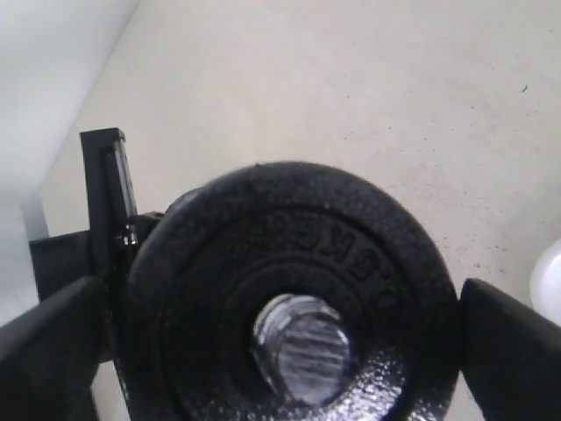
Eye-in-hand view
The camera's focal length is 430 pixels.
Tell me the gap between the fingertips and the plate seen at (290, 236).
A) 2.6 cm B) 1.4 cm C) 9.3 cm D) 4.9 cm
A
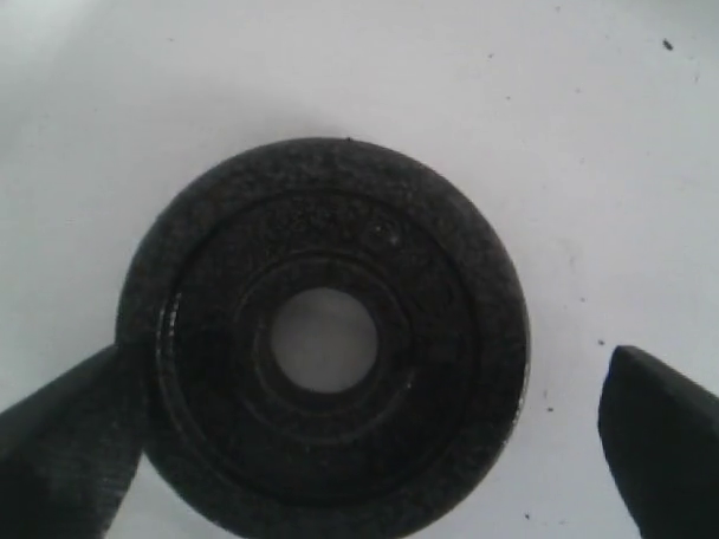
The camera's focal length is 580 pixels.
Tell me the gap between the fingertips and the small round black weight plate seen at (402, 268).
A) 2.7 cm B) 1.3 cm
A
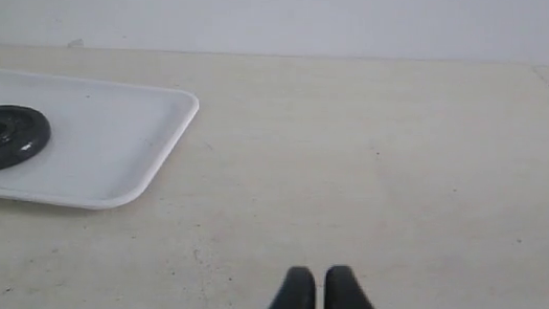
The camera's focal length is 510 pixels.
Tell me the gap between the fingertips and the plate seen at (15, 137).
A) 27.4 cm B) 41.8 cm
B
